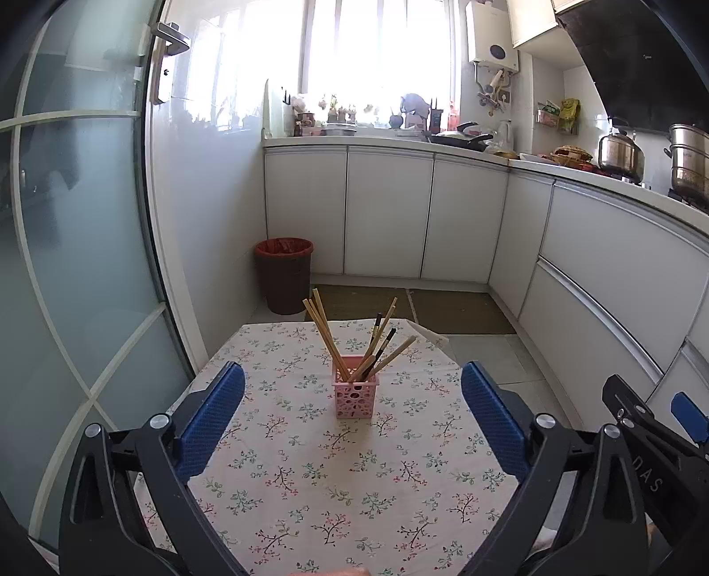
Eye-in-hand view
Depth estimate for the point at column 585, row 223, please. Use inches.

25.0in.

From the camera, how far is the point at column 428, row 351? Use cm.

65.3cm.

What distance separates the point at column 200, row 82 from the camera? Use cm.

53.0cm.

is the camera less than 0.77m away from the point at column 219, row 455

Yep.

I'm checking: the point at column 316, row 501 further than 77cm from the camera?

Nope.

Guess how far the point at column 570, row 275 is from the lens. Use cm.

73.3cm.

